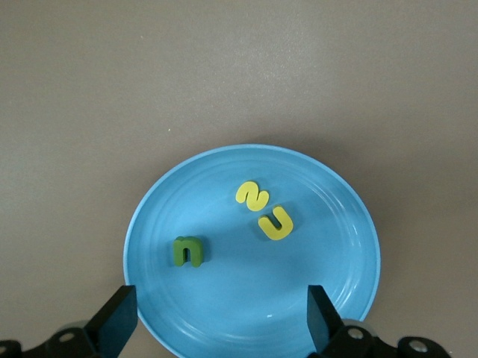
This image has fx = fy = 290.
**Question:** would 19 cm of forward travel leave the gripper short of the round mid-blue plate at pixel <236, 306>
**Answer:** No.

